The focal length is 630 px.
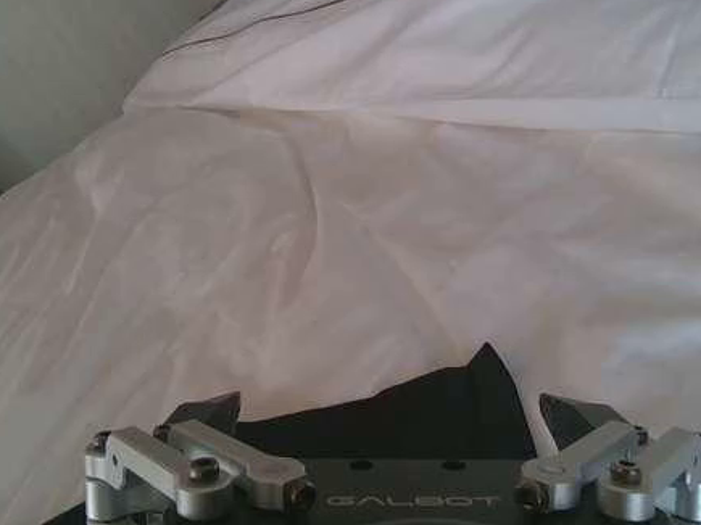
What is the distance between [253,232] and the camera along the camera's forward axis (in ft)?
1.869

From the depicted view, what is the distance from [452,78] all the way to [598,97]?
153mm

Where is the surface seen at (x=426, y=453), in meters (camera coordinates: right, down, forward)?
(0.036, 0.091, 0.300)

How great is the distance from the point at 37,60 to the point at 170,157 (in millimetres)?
2678

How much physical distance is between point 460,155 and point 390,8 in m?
0.197

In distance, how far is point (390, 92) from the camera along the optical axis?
0.602 meters

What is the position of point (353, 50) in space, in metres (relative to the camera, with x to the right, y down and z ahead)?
(0.004, -0.220, 0.654)

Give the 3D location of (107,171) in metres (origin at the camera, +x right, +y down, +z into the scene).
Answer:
(-0.379, -0.142, 0.990)

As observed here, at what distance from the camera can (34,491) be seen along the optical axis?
0.443 meters

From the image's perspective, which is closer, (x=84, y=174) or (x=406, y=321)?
(x=406, y=321)

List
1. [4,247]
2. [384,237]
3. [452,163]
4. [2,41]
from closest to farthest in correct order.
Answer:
[384,237] → [452,163] → [4,247] → [2,41]

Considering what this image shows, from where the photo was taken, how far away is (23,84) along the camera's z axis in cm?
306.2

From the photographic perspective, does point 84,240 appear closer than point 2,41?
Yes

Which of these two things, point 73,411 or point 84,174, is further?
point 84,174

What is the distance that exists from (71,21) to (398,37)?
9.981 ft

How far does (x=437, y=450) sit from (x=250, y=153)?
1.730 ft

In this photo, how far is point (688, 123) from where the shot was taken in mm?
359

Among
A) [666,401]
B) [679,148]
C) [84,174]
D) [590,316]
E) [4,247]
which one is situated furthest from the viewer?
[84,174]

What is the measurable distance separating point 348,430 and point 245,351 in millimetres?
130

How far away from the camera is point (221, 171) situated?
736mm

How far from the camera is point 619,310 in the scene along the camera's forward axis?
1.002 ft

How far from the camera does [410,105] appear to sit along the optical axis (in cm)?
58.8

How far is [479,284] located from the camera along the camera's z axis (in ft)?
1.195
